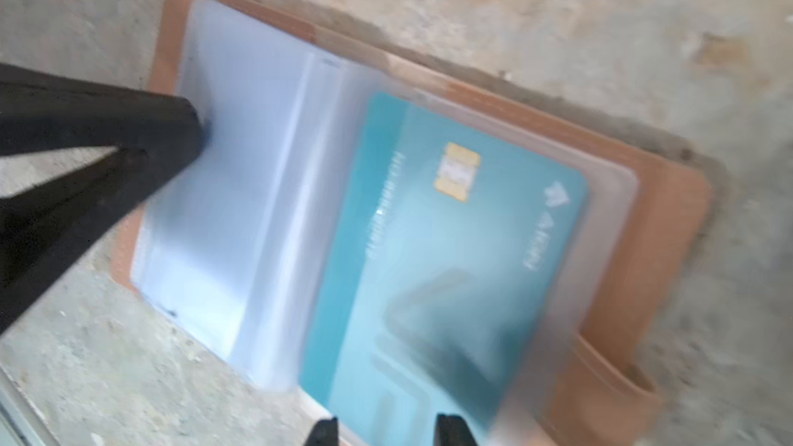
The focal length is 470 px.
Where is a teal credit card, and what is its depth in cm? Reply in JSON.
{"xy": [459, 214], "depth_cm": 11.4}
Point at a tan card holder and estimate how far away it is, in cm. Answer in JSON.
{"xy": [604, 401], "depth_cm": 10.7}
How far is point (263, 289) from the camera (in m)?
0.143
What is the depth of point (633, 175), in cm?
10.3
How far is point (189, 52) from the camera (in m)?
0.155
